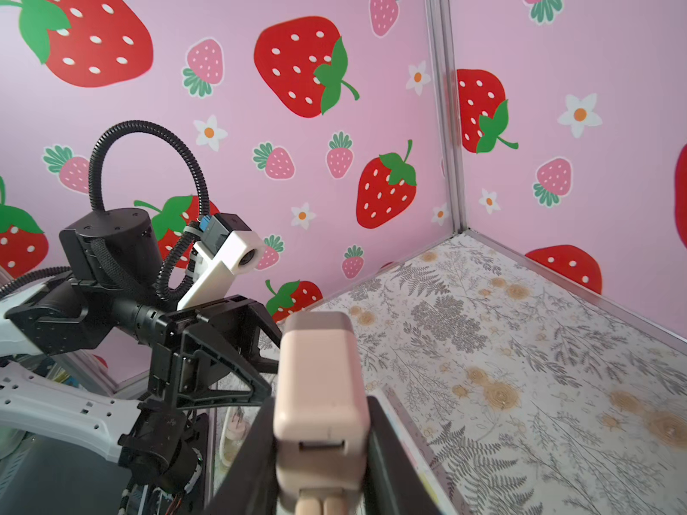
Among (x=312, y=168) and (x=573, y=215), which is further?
(x=312, y=168)

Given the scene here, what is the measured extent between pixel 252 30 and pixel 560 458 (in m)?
0.78

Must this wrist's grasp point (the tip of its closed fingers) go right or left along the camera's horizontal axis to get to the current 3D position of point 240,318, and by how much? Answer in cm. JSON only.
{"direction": "left", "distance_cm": 9.6}

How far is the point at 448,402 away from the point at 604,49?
0.52 metres

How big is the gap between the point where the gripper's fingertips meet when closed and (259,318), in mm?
203

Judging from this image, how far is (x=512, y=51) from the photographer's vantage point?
1.728ft

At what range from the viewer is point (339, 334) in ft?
0.33

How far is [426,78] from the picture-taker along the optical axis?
2.194 feet

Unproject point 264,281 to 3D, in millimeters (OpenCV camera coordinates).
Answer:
(-208, 58, 736)

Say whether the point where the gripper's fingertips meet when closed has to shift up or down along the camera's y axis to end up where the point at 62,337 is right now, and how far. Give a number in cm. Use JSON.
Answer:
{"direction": "down", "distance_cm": 2.4}

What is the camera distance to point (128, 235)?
241mm

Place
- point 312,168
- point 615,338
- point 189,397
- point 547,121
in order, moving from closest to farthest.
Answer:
point 189,397 < point 615,338 < point 547,121 < point 312,168

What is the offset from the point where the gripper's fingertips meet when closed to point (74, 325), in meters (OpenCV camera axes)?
(-0.242, 0.010, 0.155)

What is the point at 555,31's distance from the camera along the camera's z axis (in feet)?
1.50

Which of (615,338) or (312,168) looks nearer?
(615,338)

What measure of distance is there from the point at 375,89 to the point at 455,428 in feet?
2.04

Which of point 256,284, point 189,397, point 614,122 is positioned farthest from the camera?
point 256,284

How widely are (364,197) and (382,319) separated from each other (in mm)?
286

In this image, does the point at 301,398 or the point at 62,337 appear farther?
the point at 62,337

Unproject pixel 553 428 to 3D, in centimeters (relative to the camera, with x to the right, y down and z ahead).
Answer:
(27.6, 21.2, 41.0)

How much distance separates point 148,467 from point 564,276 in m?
0.79

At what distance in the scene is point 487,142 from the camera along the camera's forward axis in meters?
0.66

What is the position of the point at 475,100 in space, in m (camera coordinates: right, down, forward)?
(0.283, -0.320, 0.644)

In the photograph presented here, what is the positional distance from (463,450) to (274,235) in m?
0.53

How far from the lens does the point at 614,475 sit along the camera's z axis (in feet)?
1.18

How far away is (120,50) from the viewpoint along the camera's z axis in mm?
462

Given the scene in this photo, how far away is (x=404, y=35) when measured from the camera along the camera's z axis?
61.5cm
